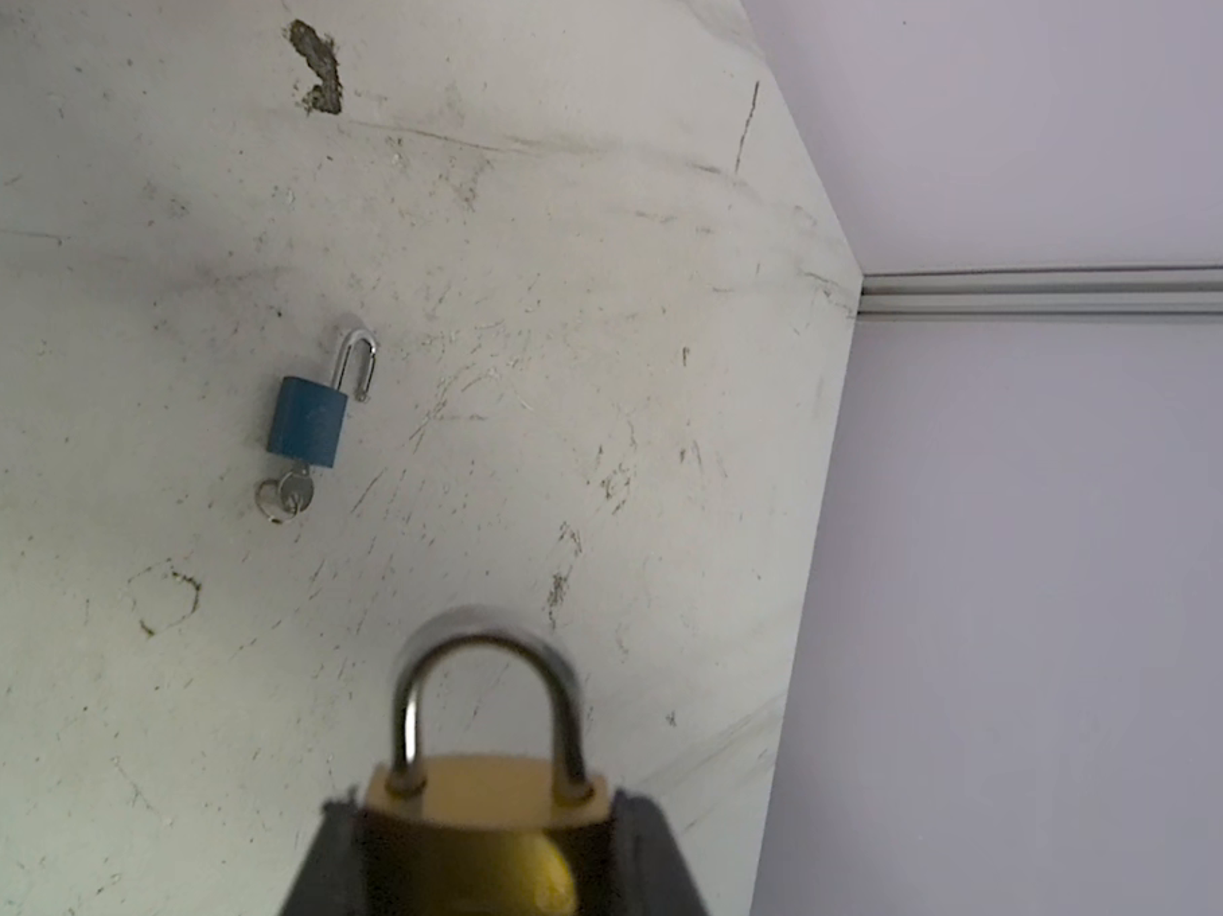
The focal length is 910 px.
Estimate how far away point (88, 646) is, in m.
0.253
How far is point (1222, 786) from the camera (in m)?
0.590
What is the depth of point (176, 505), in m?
0.275
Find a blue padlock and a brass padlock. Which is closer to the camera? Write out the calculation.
Blue padlock: pixel (308, 418), depth ≈ 30.1 cm
Brass padlock: pixel (487, 829), depth ≈ 8.5 cm
Comparison: 8.5 < 30.1
Answer: brass padlock
